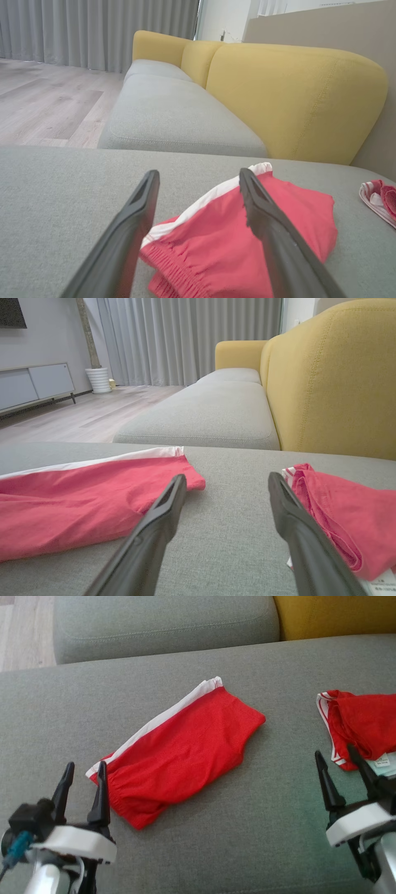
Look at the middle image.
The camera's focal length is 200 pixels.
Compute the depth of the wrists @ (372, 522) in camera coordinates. 16.8 cm.
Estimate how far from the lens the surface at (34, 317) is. 266.5 cm.
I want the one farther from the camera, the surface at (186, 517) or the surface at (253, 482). The surface at (253, 482).
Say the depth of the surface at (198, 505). 26.9 cm.
